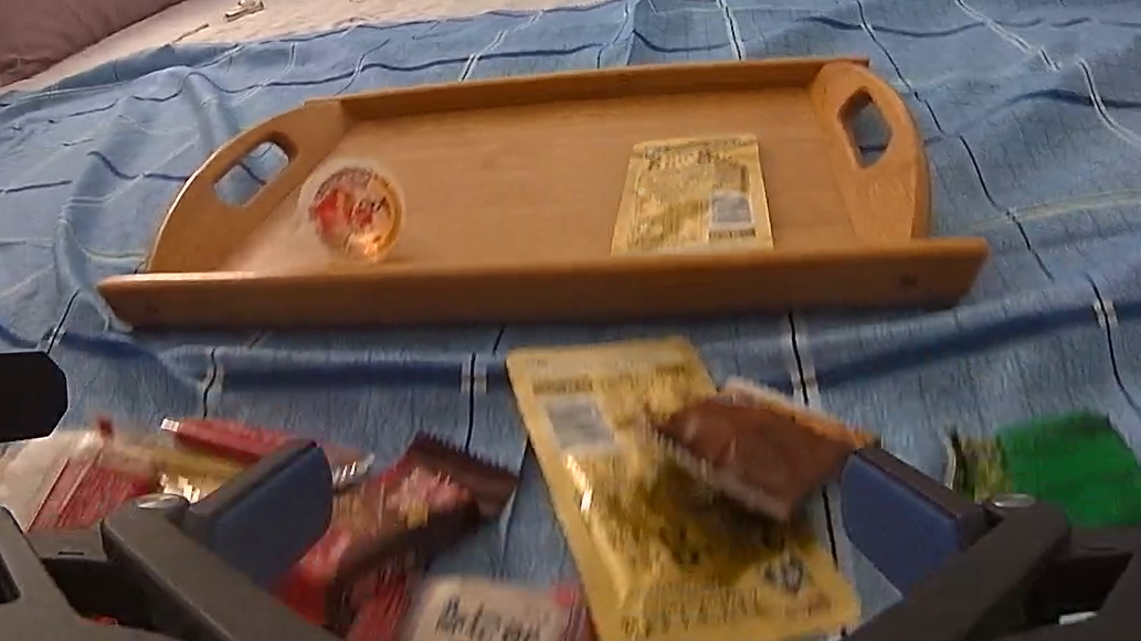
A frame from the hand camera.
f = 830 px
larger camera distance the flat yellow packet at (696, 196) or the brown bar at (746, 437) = flat yellow packet
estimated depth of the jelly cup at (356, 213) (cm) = 35.1
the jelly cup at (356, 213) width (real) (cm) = 4.8
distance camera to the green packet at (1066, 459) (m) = 0.188
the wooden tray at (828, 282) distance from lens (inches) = 11.2
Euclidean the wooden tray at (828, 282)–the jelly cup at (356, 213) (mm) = 201
